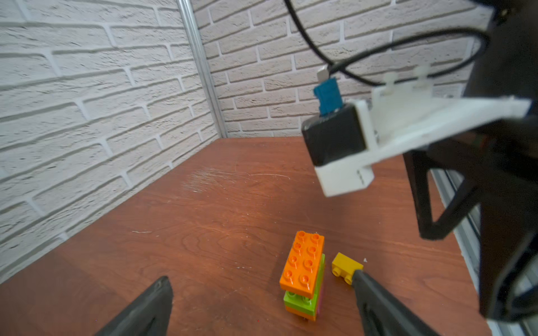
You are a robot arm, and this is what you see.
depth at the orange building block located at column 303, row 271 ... 19 centimeters
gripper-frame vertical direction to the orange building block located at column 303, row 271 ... down
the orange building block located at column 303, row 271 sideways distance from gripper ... right 4 centimeters
